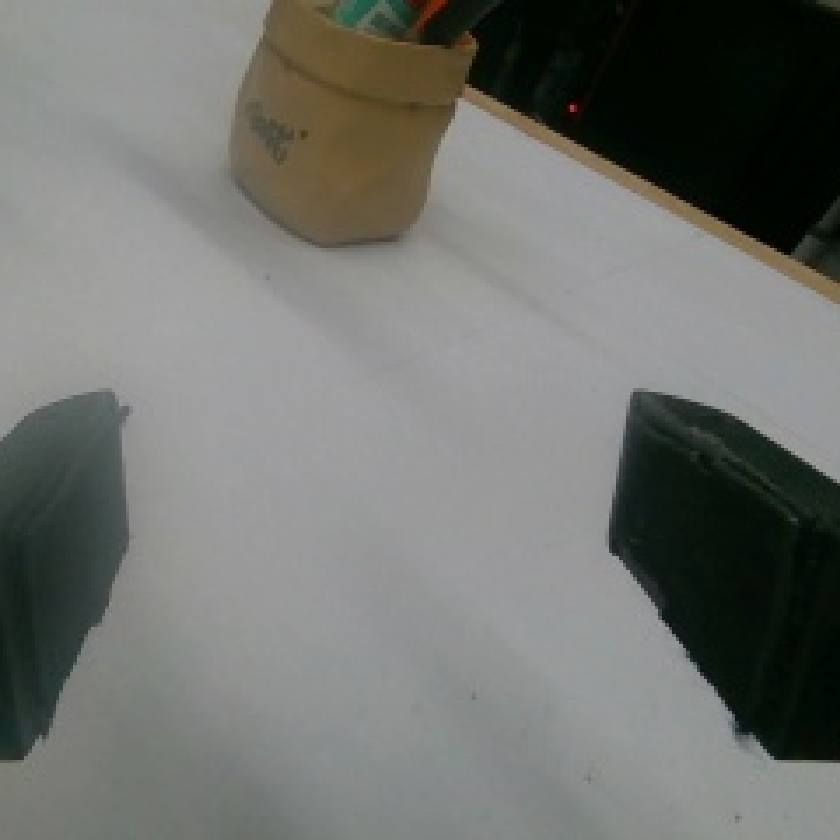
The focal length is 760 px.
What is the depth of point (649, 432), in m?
0.089
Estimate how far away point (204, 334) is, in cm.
23.1
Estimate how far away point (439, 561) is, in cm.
18.5
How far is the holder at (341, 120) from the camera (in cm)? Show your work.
Physical span ≈ 7.8 cm
Edge pixels: (238, 93), (436, 152)
Span in the image = √((436 - 238)² + (152 - 93)²) = 207 px
Distance = focal length × physical span / span in the image = 760 × 7.8 / 207 = 28.6 cm
